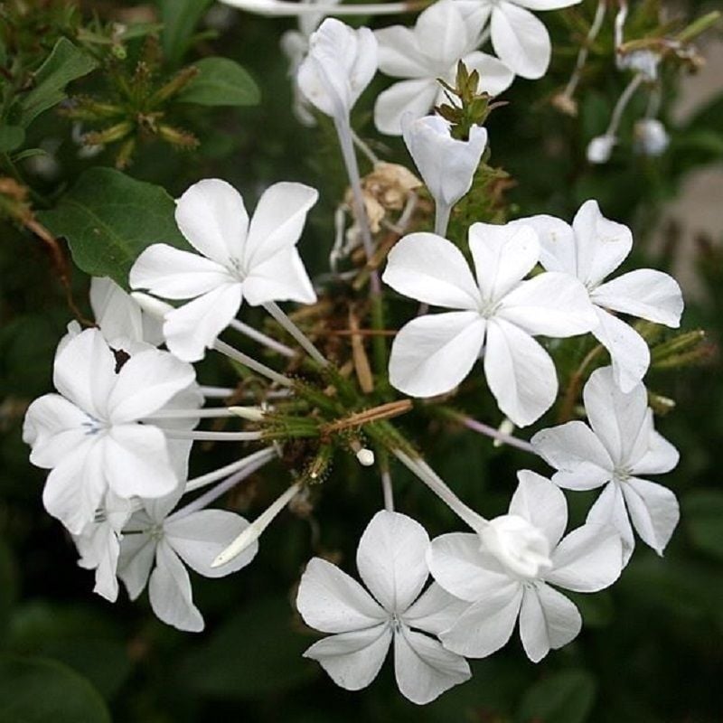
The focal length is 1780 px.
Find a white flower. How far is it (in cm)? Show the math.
Pixel: (483, 317)
Edge pixels: (388, 265), (554, 366)
Size in the image = √((554 - 388)² + (366 - 265)²) = 194 px
Actual size ≈ 2.6 cm
Distance from the camera = focal length × actual size / size in the image = 1780 × 2.6 / 194 = 23.9 cm
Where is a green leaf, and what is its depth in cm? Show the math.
Pixel: (112, 222)
Edge pixels: (42, 222), (173, 220)
Size in the image = √((173 - 42)² + (222 - 220)²) = 131 px
Actual size ≈ 1.9 cm
Distance from the camera = focal length × actual size / size in the image = 1780 × 1.9 / 131 = 25.8 cm
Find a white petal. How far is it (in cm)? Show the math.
Pixel: (519, 372)
Edge pixels: (497, 319), (536, 419)
Size in the image = √((536 - 497)² + (419 - 319)²) = 107 px
Actual size ≈ 1.4 cm
Distance from the camera = focal length × actual size / size in the image = 1780 × 1.4 / 107 = 23.3 cm
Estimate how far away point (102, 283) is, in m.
0.258
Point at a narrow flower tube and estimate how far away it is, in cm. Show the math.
Pixel: (256, 528)
Edge pixels: (211, 567), (300, 484)
Size in the image = √((300 - 211)² + (567 - 484)²) = 122 px
Actual size ≈ 1.6 cm
Distance from the camera = focal length × actual size / size in the image = 1780 × 1.6 / 122 = 23.3 cm
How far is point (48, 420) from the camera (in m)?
0.242
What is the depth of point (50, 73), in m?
0.257
